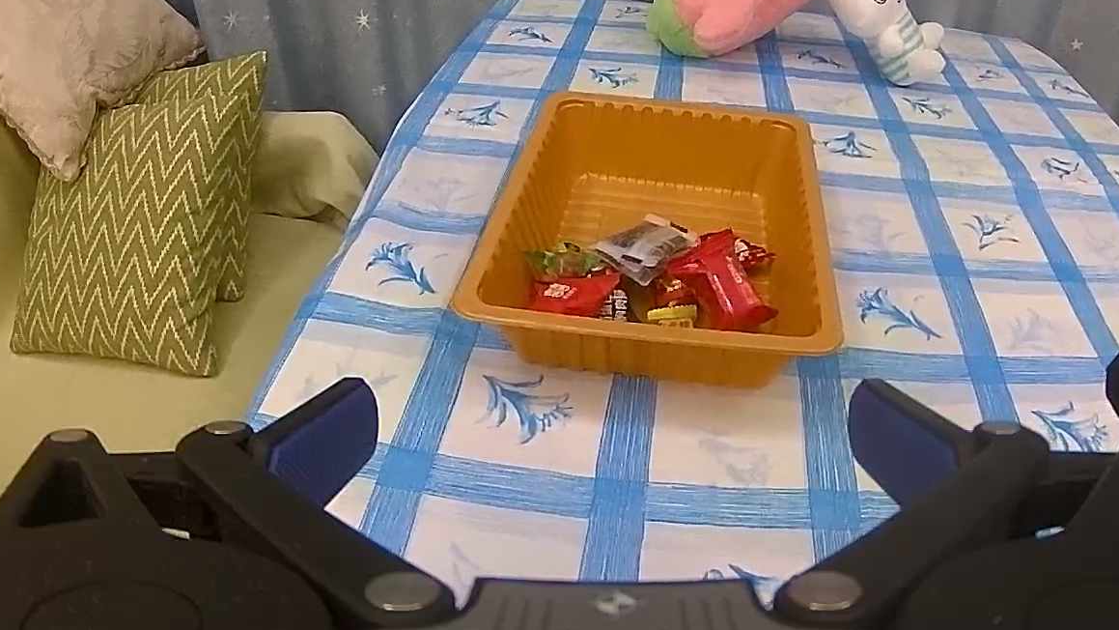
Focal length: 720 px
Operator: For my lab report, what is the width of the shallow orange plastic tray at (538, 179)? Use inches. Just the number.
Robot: 8.4
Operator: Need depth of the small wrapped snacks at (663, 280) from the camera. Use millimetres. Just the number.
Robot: 471
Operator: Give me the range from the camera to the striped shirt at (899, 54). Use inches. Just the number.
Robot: 29.1
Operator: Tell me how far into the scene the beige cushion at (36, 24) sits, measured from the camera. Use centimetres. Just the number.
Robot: 76.8
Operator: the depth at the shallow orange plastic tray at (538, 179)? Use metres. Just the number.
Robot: 0.511
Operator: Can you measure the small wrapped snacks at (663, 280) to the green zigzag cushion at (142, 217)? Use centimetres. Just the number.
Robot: 72.5
